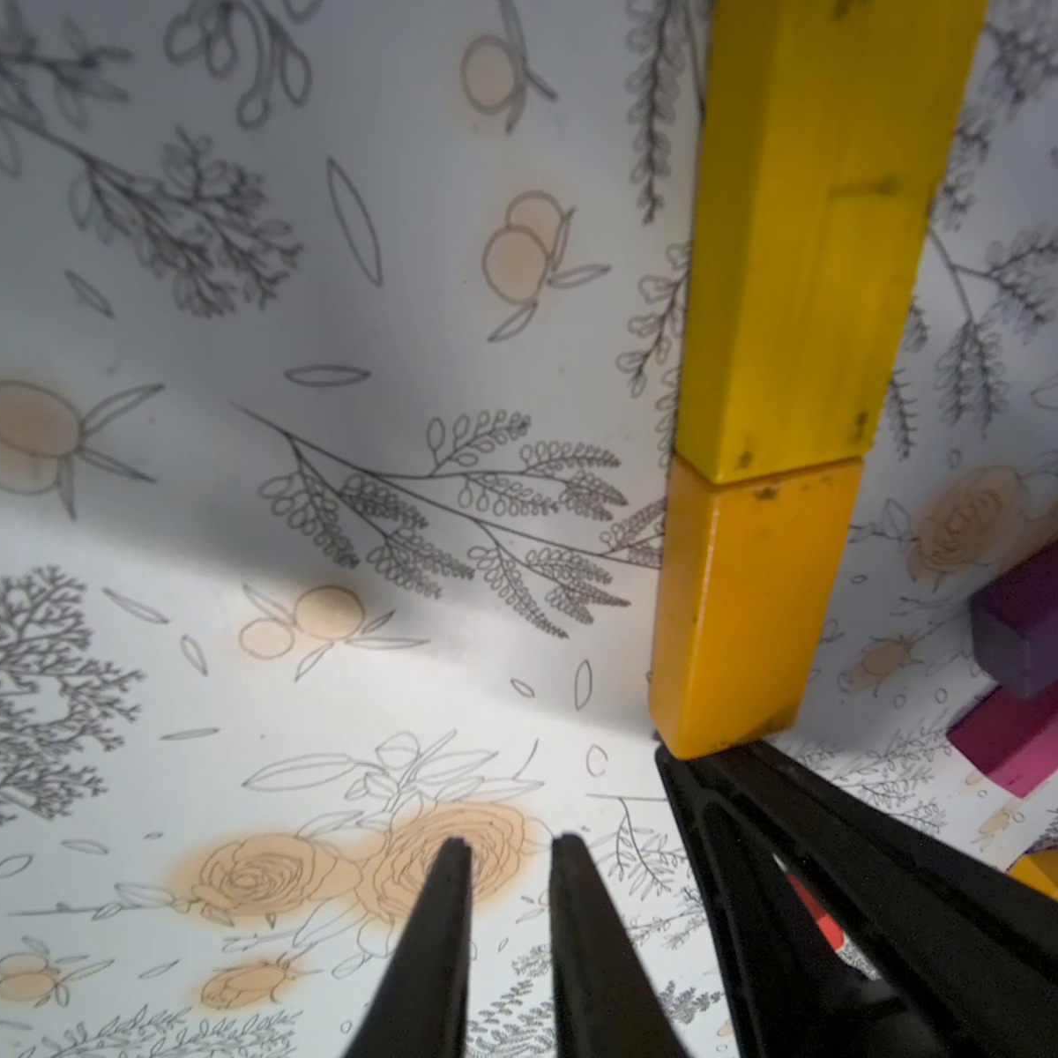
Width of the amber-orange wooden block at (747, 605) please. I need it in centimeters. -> 3.2
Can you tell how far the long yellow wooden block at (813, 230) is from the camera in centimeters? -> 7.7
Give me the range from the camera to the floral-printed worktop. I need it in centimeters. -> 8.2
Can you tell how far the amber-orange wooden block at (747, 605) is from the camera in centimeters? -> 10.8
